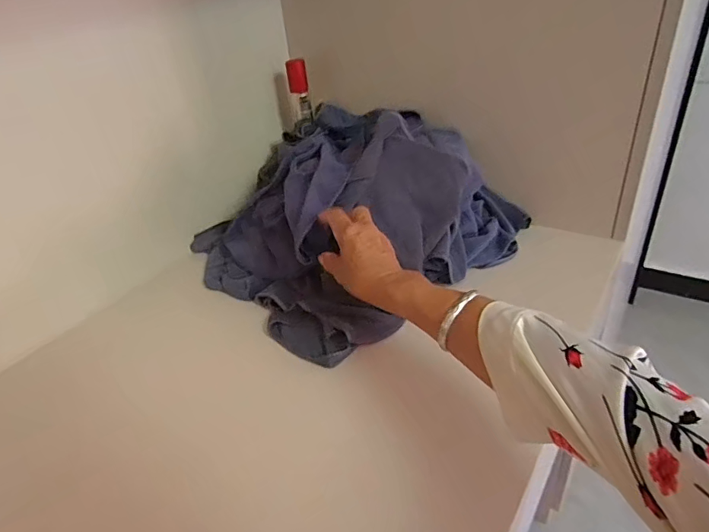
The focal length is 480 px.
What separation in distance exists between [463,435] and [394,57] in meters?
0.651

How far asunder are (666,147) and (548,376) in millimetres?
939

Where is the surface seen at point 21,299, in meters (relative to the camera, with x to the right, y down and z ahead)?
(-0.484, 0.048, 0.701)

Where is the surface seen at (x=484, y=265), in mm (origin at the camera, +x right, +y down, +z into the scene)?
(184, -1, 681)

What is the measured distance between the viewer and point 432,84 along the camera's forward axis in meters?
0.831

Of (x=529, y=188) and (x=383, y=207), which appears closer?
(x=383, y=207)

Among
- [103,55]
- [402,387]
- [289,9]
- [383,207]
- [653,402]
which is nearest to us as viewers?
[653,402]

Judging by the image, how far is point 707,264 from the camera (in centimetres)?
148.9

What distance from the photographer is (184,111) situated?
803 millimetres

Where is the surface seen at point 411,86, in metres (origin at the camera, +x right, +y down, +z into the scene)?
(0.101, -0.322, 0.864)

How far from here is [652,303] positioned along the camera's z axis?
63.20 inches

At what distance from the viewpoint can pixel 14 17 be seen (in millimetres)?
686

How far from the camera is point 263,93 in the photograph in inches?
33.50

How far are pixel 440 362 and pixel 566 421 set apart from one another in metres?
0.194

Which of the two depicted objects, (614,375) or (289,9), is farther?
(289,9)

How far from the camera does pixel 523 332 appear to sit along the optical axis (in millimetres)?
353

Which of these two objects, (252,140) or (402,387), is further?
(252,140)

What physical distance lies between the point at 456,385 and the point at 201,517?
0.898 ft

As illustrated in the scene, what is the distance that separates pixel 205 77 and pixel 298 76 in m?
0.154

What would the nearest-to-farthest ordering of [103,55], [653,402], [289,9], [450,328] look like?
[653,402]
[450,328]
[103,55]
[289,9]

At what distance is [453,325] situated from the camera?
1.344 feet

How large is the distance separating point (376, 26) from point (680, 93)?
2.018ft

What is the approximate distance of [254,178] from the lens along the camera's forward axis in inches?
34.84
